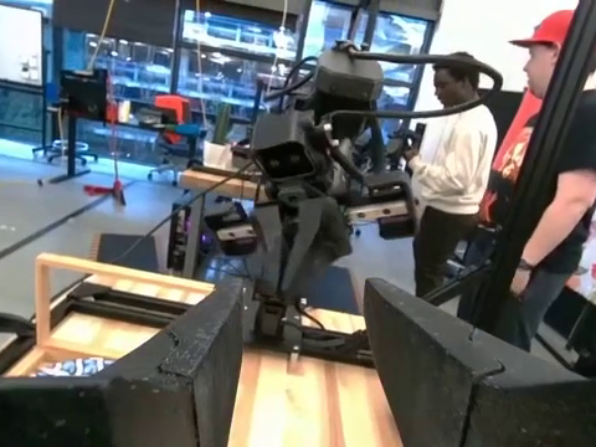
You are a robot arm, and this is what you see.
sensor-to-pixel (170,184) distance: 4880 mm
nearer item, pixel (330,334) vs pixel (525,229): pixel (525,229)
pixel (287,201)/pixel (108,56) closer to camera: pixel (287,201)
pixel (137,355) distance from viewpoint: 62 mm
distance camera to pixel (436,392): 70 mm
